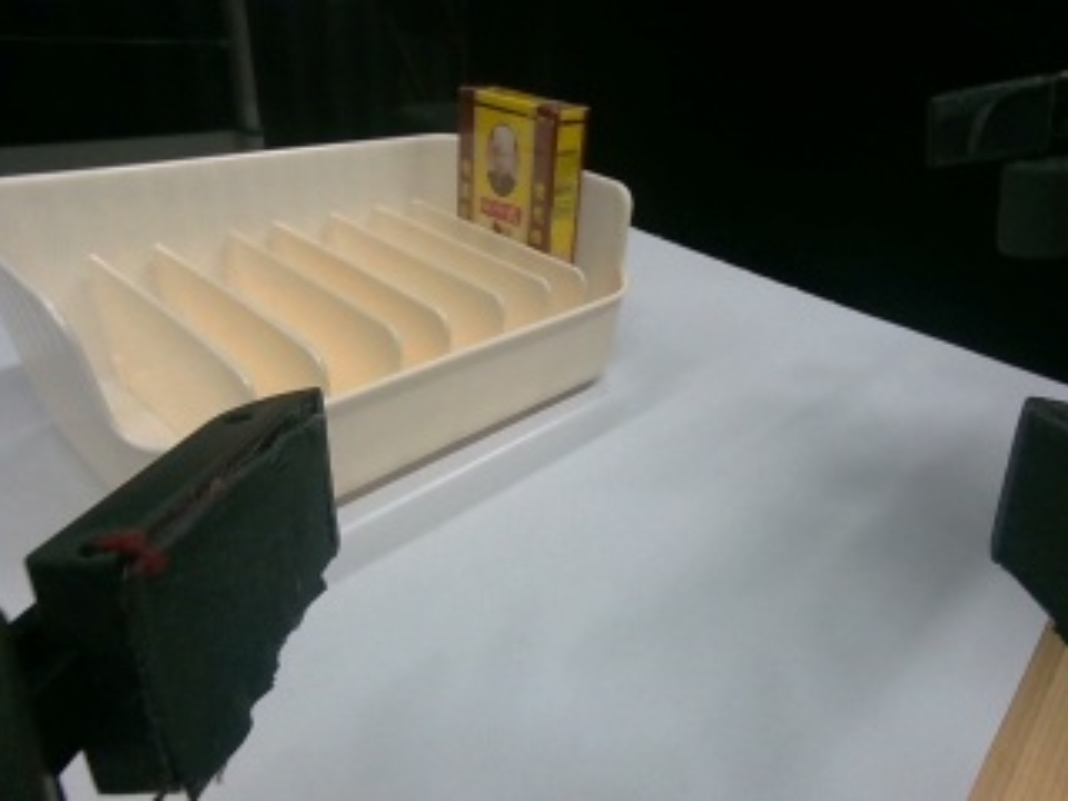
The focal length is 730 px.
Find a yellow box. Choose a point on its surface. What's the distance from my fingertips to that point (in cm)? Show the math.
Where the fingertips would meet: pixel (659, 449), depth ≈ 11.4 cm
Yellow box: pixel (522, 128), depth ≈ 32.3 cm
Forward = object depth − fingertip depth = 32.3 − 11.4 = 20.9 cm
Right of the fingertips ≈ -4.3 cm
Down from the fingertips ≈ -12.9 cm
Distance = √(forward² + right² + down²) = √(20.9² + (-4.3)² + (-12.9)²) = 24.9 cm
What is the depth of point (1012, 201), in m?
0.180
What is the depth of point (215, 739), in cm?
6.7
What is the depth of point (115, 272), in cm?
26.8
